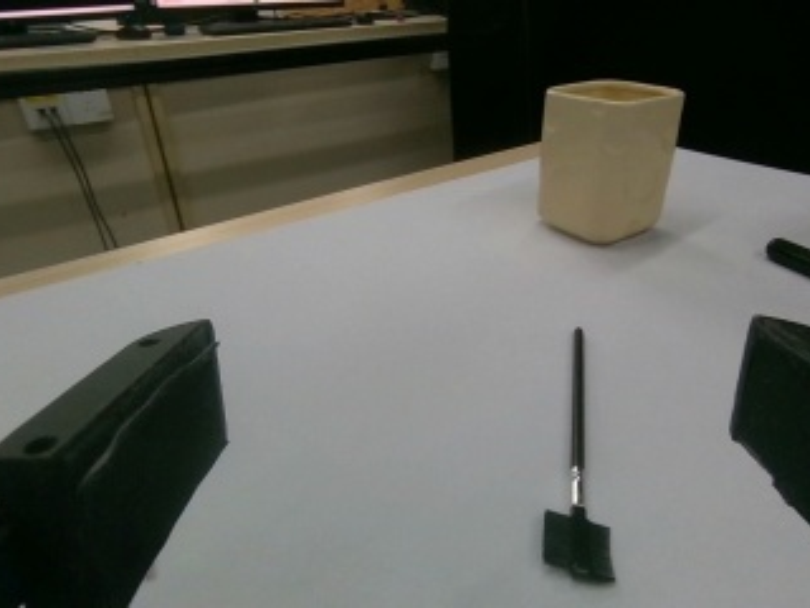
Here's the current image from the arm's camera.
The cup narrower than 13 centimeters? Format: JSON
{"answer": true}
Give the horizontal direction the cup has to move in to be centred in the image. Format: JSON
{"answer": "left"}
